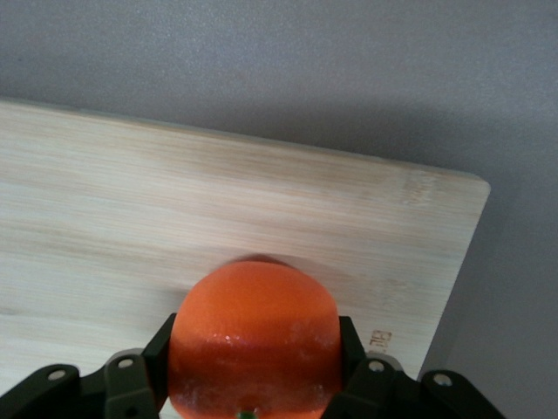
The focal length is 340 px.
| proximity winner the board at (174, 201) vs the spot at pixel (50, 355) | the board at (174, 201) |
| the spot at pixel (365, 173) distance to camera | 14.7 cm |
| measured depth of the spot at pixel (343, 278) | 16.5 cm |
| the spot at pixel (248, 171) range from camera | 14.8 cm |
| distance the board at (174, 201) to the spot at pixel (248, 171) | 3.7 cm |
